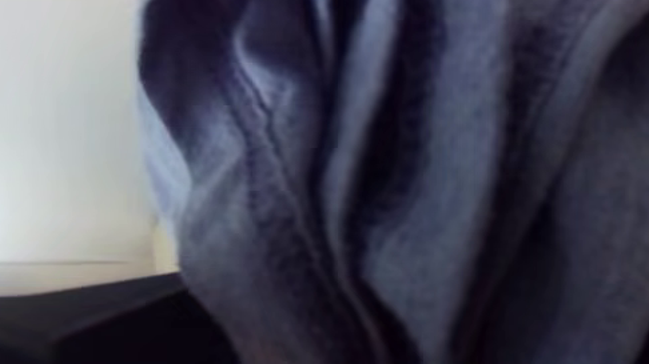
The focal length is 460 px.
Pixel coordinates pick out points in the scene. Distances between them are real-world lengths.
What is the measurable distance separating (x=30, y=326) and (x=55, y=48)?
2.011 ft

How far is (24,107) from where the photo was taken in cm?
61.8

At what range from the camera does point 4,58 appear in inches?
19.87

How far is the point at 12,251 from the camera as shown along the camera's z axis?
46.48 inches

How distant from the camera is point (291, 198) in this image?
0.204 feet

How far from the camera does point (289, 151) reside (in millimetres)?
62

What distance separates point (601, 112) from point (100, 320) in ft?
0.24

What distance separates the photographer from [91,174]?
0.87 meters

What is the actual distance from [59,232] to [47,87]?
68.2 cm

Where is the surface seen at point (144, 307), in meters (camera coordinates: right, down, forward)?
(-0.026, 0.018, 0.061)

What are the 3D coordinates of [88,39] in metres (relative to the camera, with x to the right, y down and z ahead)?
(-0.319, -0.182, 0.533)

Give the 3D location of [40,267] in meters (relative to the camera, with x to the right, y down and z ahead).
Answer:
(-1.009, 0.310, 1.378)

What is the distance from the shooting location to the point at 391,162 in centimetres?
5.9

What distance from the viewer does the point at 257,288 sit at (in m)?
0.06

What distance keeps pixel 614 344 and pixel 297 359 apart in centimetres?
4.5

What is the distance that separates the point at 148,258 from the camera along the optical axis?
1493 mm
